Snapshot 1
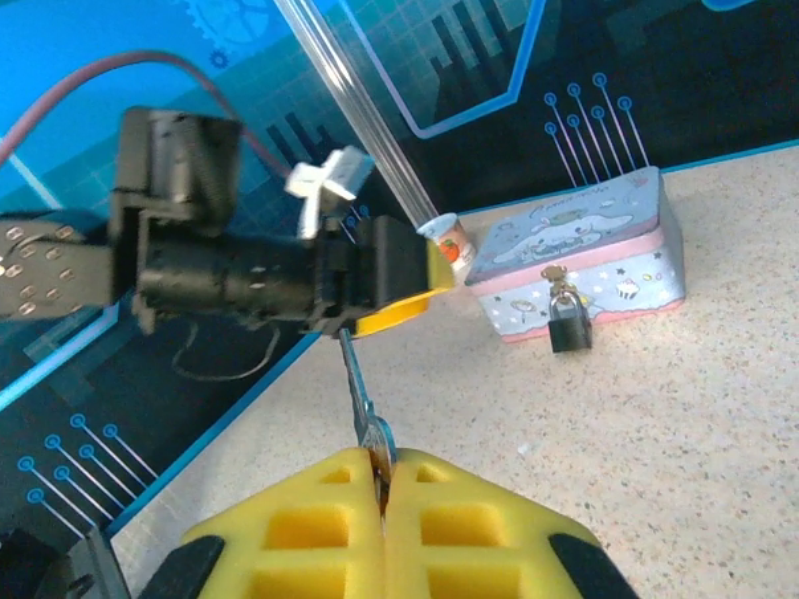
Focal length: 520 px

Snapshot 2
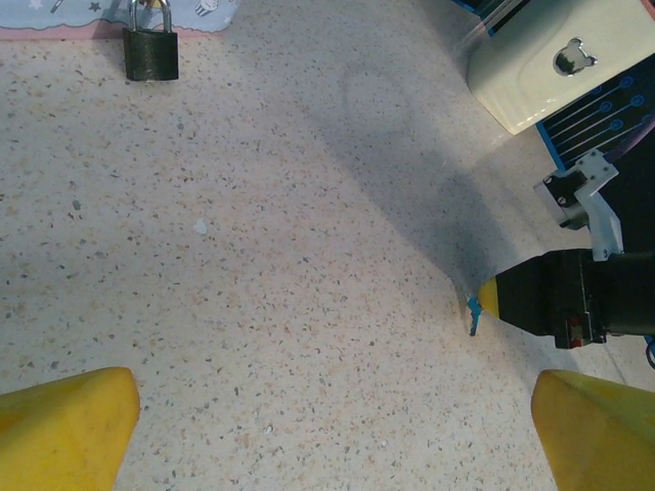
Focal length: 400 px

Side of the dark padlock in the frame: left.
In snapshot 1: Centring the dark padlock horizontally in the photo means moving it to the left.
